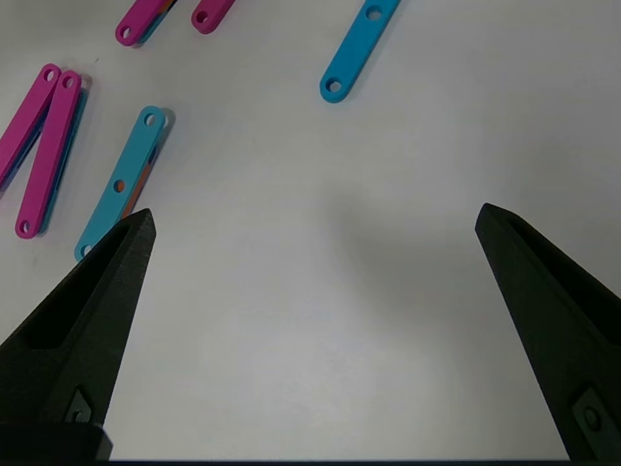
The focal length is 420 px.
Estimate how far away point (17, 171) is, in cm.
33.2
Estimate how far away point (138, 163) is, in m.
0.286
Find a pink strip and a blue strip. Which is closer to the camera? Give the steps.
Pink strip: at (65, 96), depth ≈ 31.0 cm
Blue strip: at (339, 88), depth ≈ 26.2 cm
Comparison: 26.2 < 31.0
Closer to the camera: blue strip
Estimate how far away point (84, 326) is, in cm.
8.0
